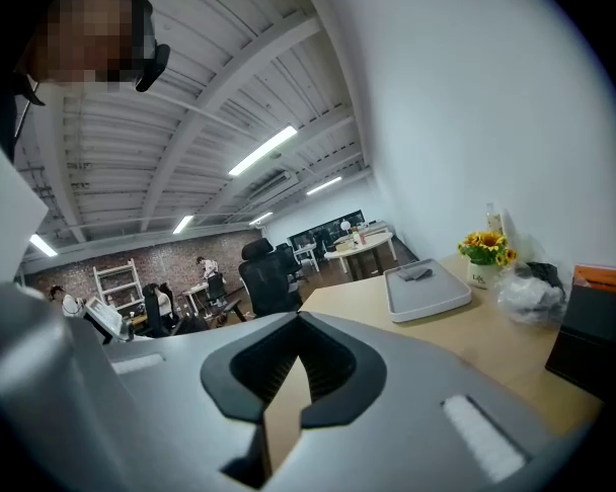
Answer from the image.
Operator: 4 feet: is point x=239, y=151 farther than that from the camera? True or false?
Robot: true
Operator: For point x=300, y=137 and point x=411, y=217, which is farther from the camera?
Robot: point x=300, y=137
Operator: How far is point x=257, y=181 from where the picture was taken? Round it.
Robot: 13 feet
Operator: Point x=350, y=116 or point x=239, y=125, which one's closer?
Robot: point x=239, y=125
